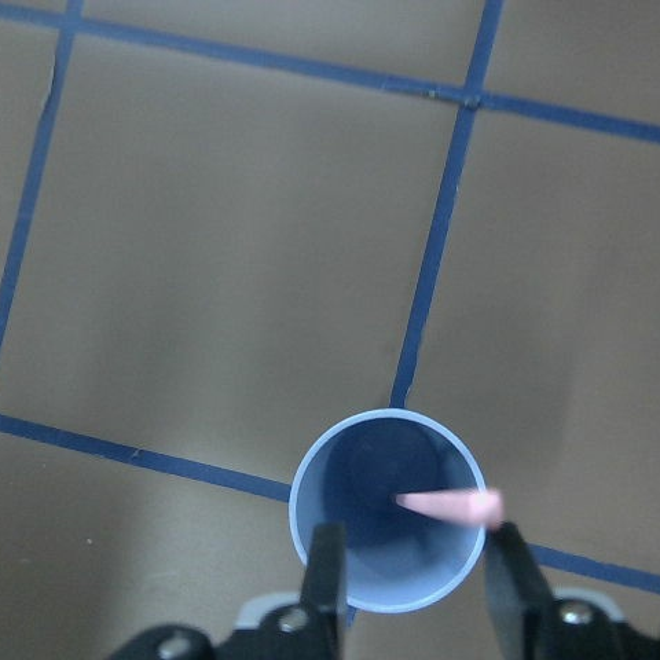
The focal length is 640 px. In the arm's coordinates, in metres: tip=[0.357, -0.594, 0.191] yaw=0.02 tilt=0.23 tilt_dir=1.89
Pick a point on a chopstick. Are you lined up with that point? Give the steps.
Chopstick: pixel (455, 508)
Going straight down, the gripper lands at: (416, 473)
Gap right in the picture ≈ 0.018 m
Gap up in the picture ≈ -0.010 m
Picture right, in the arm's axes = (cos(yaw), sin(yaw)) = (cos(0.02), sin(0.02)) = (1.000, 0.020)
Picture up, in the arm's axes = (-sin(yaw), cos(yaw)) = (-0.020, 1.000)
Move = gap right × picture right + gap up × picture up = 0.018 × (1.000, 0.020) + (-0.010) × (-0.020, 1.000) = (0.018, -0.010) m
New position = tip + move = (0.357, -0.594) + (0.018, -0.010) = (0.375, -0.604) m
Distance to move = √(0.018² + (-0.010)²) = 0.021 m
Lined up (within 0.02 m)? 0.021 ≥ 0.02, so no
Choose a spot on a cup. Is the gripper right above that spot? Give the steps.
Cup: pixel (366, 542)
Going straight down, the gripper lands at: (416, 473)
Gap right in the picture ≈ -0.026 m
Gap up in the picture ≈ -0.029 m
Picture right, in the arm's axes = (cos(yaw), sin(yaw)) = (cos(0.02), sin(0.02)) = (1.000, 0.020)
Picture up, in the arm's axes = (-sin(yaw), cos(yaw)) = (-0.020, 1.000)
Move = gap right × picture right + gap up × picture up = -0.026 × (1.000, 0.020) + (-0.029) × (-0.020, 1.000) = (-0.025, -0.030) m
New position = tip + move = (0.357, -0.594) + (-0.025, -0.030) = (0.332, -0.624) m
Distance to move = √((-0.025)² + (-0.030)²) = 0.039 m
Lined up (within 0.02 m)? 0.039 ≥ 0.02, so no
